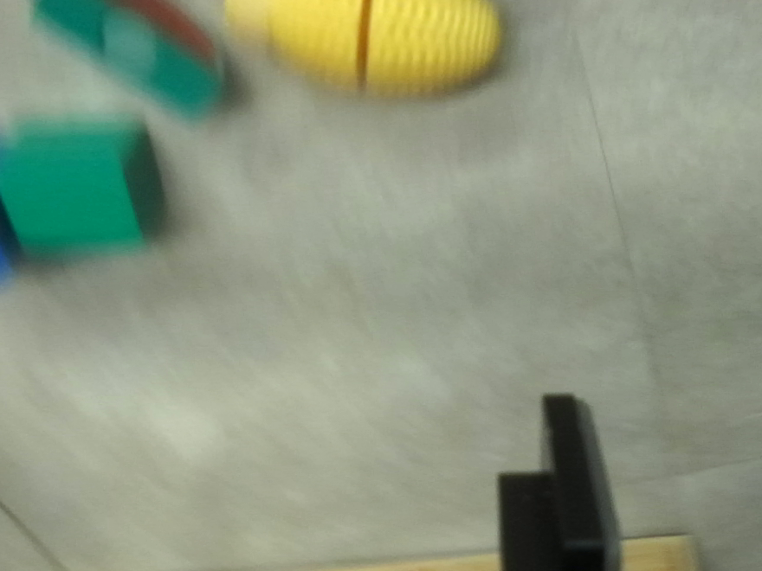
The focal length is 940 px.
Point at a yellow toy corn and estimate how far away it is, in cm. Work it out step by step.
Pixel: (364, 14)
Edge pixels: (226, 1), (500, 35)
Span in pixels = sqrt((500 - 226)**2 + (35 - 1)**2) = 276 px
Actual span ~ 7.7 cm
Depth = focal length * actual span / span in pixels = 940 * 7.7 / 276 = 26.2 cm
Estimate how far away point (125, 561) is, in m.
0.484
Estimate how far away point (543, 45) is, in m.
0.301
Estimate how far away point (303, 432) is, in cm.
42.1
